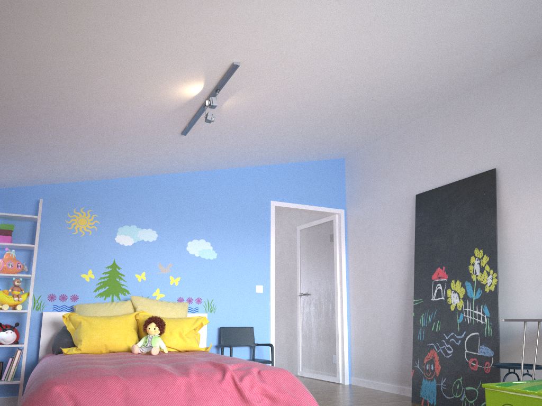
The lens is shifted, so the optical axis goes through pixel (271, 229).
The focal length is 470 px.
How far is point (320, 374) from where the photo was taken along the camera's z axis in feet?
19.5

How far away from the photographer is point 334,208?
5.91 metres

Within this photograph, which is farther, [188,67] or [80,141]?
[80,141]

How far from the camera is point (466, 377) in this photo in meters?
3.83

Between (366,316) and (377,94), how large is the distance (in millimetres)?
2644

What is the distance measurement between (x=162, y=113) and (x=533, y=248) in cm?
298

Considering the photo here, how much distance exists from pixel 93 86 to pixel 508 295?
341cm

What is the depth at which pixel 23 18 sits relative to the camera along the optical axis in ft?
6.52

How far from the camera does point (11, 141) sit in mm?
3283

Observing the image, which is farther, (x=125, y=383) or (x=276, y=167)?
(x=276, y=167)

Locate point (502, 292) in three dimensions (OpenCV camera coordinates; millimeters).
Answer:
(1889, 523, 3833)

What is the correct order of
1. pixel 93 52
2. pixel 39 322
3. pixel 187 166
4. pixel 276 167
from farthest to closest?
1. pixel 276 167
2. pixel 187 166
3. pixel 39 322
4. pixel 93 52

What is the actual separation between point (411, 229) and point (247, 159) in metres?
1.90

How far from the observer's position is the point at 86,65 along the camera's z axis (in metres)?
2.48

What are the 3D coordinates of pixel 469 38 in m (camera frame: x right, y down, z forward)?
(1.33, -1.28, 3.15)

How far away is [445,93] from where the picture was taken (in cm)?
425

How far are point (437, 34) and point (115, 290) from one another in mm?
3573

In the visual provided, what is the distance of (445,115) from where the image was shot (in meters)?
4.56

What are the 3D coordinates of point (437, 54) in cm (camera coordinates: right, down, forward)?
(118, -123, 330)

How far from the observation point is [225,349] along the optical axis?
499cm

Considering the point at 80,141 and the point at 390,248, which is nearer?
the point at 80,141

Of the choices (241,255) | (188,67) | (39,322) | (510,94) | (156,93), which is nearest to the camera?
(188,67)

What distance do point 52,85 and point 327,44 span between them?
5.25 ft
